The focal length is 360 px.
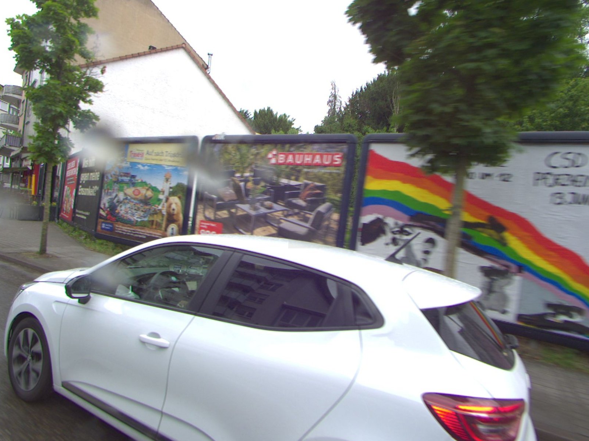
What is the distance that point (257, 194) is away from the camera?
301 inches

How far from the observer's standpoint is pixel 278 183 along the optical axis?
7.41 meters

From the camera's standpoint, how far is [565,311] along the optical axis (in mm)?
5041

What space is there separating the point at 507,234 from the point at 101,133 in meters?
18.7

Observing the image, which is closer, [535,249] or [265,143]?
[535,249]

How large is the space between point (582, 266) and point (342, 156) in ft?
12.8

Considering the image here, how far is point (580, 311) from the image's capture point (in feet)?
16.3

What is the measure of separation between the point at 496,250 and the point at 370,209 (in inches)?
80.6

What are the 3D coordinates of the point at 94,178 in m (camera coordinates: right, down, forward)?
(-6.53, -1.32, 11.73)

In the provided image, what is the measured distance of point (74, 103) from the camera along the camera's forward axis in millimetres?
8483

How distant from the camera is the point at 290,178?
7270 mm

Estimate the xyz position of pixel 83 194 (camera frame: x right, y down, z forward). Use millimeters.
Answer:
(-7469, -869, 12728)

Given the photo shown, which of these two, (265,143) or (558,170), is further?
(265,143)

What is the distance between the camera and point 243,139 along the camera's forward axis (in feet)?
25.9

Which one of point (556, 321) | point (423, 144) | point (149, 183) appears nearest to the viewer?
point (423, 144)

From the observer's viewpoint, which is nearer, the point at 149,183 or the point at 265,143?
the point at 265,143

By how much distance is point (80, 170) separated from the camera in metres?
13.6

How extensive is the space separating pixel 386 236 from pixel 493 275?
1694mm

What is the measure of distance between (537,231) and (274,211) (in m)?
4.44

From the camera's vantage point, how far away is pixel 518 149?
3831 mm

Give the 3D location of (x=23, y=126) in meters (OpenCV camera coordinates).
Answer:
(-24.72, -8.29, 32.85)

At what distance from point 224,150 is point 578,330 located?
22.8ft

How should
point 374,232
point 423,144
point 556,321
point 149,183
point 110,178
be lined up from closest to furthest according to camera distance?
point 423,144, point 556,321, point 374,232, point 149,183, point 110,178
